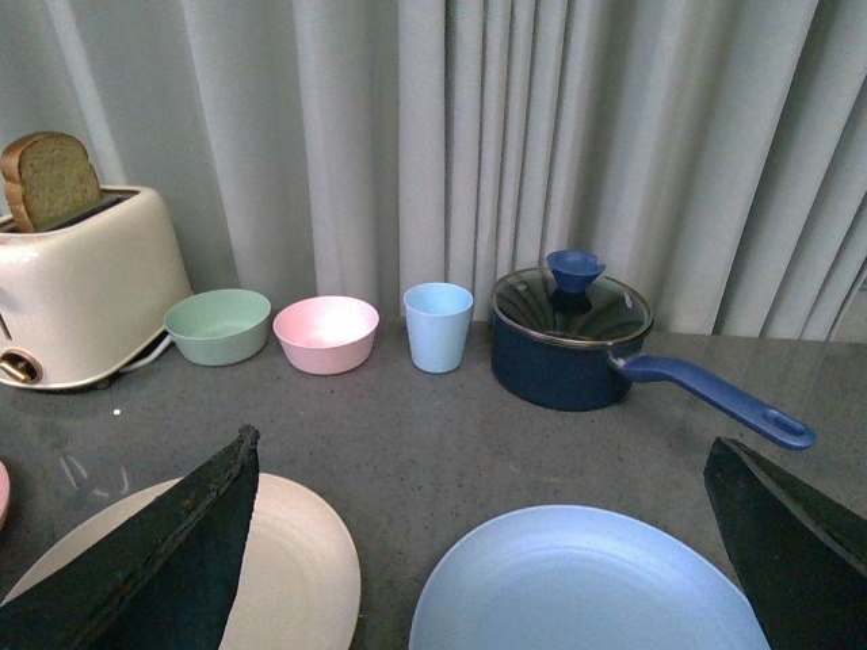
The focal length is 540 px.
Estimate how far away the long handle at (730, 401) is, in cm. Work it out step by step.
Real span ≈ 16.2 cm
Edges: (629, 357), (815, 439)
Span in pixels = √((815 − 629)² + (439 − 357)²) = 203 px
Depth = focal length × real span / span in pixels = 540 × 16.2 / 203 = 43.1 cm
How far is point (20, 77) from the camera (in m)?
0.593
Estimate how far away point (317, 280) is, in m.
0.683
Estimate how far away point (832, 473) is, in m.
0.477
